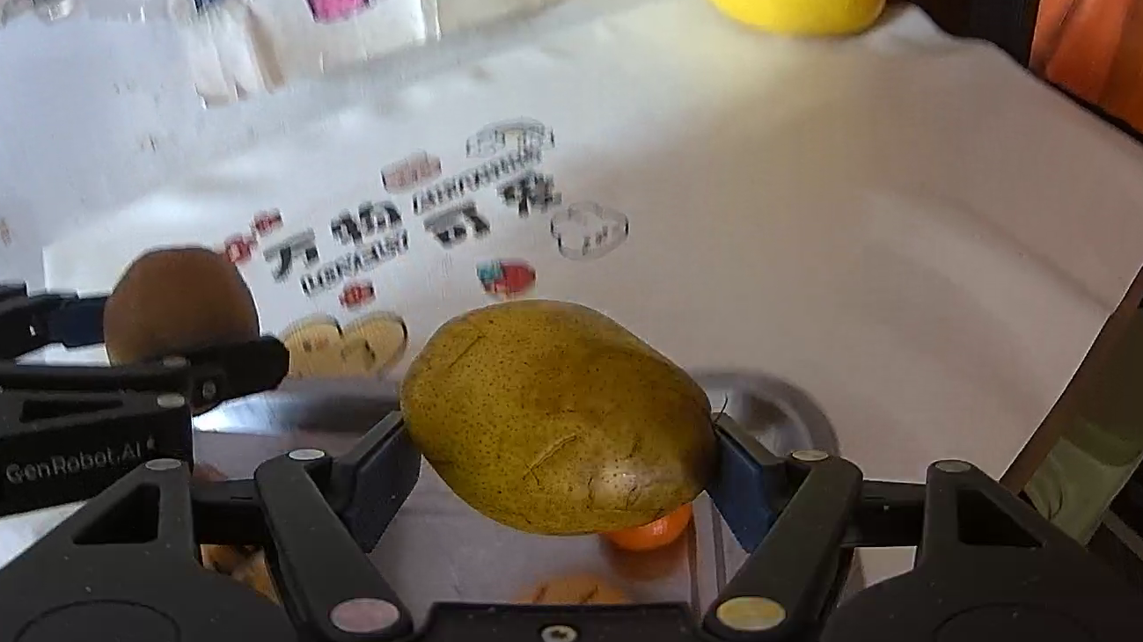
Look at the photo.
How wide is the yellow fruit @ (549,417), for grasping purposes? 58 mm
